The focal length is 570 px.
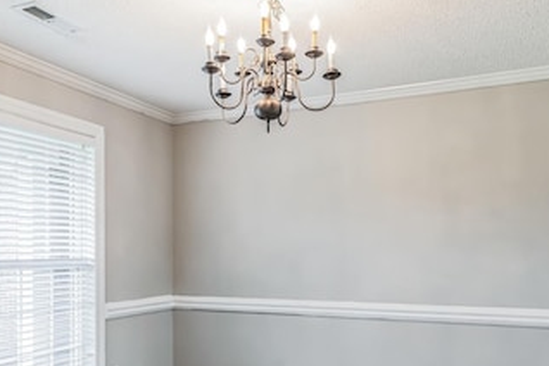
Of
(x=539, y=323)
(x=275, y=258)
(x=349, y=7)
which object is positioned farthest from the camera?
(x=275, y=258)

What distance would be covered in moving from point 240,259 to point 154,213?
2.60 feet

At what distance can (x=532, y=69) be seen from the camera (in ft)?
12.5

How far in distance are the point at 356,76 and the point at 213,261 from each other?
6.04ft

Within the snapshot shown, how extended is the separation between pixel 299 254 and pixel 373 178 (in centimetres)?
79

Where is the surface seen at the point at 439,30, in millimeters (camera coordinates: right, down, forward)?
(857, -783, 3166)

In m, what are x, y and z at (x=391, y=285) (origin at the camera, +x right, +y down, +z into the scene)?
(0.83, 0.74, 4.06)

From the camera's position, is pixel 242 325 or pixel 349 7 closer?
pixel 349 7

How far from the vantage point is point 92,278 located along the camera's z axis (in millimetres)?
3781

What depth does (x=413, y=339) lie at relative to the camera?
395 centimetres

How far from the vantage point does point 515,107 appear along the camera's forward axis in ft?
12.8

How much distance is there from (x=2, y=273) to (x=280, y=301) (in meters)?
2.06

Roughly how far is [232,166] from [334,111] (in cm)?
92

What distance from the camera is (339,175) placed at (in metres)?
4.29

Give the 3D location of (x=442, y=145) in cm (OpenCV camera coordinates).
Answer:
(115, -24, 403)

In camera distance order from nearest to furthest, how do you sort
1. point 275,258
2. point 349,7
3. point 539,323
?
point 349,7, point 539,323, point 275,258

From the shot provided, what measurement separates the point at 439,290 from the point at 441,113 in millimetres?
1222

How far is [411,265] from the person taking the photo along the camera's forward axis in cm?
402

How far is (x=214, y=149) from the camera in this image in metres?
4.73

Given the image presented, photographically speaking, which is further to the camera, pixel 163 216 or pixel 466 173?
pixel 163 216

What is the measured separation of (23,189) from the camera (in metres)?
3.32

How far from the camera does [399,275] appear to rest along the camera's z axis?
4.05m

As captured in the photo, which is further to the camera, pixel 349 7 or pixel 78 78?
pixel 78 78
